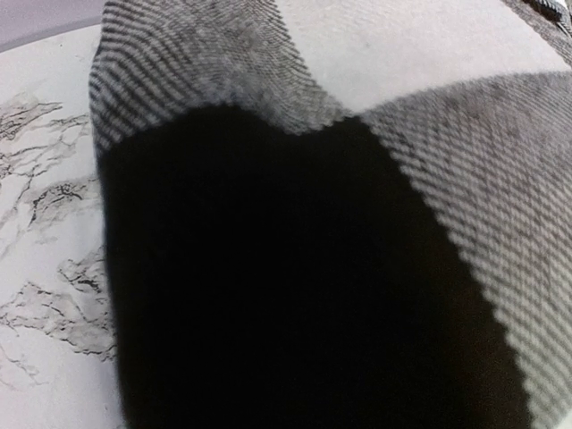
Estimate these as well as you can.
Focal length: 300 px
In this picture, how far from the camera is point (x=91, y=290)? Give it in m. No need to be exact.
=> Estimated at 0.09 meters.
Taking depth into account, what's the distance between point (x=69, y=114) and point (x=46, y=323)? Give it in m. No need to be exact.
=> ~0.09 meters
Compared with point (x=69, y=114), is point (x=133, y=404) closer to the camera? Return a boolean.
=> true
